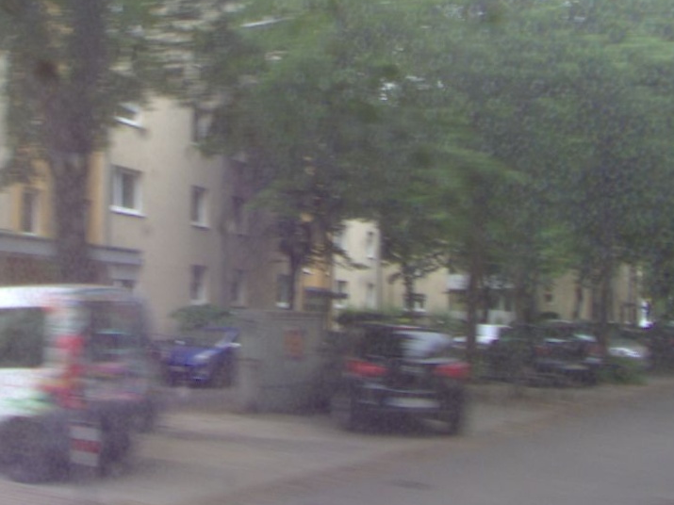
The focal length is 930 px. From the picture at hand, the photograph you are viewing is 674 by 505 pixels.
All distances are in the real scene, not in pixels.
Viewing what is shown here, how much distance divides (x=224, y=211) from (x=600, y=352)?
15.6 meters

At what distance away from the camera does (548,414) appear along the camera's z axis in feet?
54.5

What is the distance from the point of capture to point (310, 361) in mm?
16174

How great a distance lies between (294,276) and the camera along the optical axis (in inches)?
1463

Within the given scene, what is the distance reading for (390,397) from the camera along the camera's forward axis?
39.8 ft

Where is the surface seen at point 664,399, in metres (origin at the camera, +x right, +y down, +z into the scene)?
(6.56, 2.96, 20.61)

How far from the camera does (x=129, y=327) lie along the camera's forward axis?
8.68 metres

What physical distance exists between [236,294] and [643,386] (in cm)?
1743

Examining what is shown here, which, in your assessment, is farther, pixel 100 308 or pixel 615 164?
pixel 615 164

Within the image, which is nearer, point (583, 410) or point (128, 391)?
point (128, 391)

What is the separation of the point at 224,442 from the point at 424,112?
23.5 ft

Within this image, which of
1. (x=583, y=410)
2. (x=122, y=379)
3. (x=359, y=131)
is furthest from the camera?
(x=359, y=131)

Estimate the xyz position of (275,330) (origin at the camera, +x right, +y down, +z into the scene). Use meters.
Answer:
(-1.02, 1.22, 15.22)

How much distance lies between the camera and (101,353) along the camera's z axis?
29.0 feet

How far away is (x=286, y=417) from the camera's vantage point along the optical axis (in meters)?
13.9

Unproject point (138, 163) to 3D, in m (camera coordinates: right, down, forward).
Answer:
(-6.40, -2.80, 29.44)

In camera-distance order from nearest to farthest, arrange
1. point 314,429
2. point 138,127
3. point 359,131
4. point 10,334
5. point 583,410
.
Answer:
point 10,334 → point 314,429 → point 583,410 → point 359,131 → point 138,127

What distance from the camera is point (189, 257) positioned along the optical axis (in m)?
32.7

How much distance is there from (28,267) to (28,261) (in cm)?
15

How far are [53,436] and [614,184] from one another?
19.3m

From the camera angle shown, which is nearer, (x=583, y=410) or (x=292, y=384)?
(x=292, y=384)

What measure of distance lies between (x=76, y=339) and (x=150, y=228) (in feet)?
73.7

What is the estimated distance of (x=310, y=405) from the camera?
52.9ft
